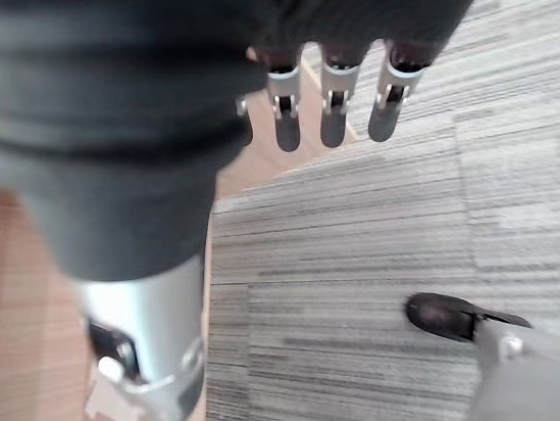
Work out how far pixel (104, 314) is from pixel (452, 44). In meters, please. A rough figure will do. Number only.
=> 0.76
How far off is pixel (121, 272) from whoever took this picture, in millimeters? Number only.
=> 70
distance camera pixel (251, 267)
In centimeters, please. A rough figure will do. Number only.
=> 75
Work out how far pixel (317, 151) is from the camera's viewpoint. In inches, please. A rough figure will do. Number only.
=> 25
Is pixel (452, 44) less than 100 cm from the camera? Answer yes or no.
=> Yes.
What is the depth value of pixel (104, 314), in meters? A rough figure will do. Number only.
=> 0.08
